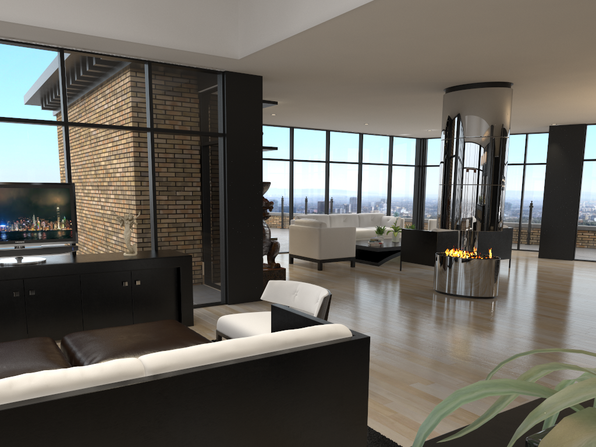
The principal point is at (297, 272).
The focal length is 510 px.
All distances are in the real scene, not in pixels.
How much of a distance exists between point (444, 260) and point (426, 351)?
271 centimetres

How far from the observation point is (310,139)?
37.6ft

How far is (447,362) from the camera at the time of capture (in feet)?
14.0

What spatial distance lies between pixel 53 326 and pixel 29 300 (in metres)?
0.32

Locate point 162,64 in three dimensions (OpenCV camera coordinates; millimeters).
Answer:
(-1455, -2232, 5502)

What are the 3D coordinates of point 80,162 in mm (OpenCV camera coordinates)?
(-2216, -1128, 5237)

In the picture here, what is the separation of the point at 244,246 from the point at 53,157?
2.30 m

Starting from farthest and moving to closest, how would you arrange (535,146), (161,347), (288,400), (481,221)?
(535,146) > (481,221) > (161,347) > (288,400)

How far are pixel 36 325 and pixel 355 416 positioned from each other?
11.2ft

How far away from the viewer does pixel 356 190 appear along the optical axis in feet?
40.7

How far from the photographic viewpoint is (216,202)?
6.13m

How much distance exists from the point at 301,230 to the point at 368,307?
340 cm

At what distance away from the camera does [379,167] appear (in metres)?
12.7

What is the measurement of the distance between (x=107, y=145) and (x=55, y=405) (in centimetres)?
430

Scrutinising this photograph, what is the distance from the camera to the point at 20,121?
4.85 m

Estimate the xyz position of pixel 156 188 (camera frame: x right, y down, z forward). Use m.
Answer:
(-1.57, -0.93, 5.70)

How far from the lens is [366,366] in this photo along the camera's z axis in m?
2.37

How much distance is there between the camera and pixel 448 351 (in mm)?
4550

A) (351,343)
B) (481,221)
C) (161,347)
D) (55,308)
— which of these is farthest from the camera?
(481,221)

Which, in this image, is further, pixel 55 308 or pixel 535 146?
pixel 535 146

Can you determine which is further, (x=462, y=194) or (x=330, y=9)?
(x=462, y=194)

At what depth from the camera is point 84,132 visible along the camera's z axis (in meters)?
5.22

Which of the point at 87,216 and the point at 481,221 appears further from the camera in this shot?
the point at 481,221
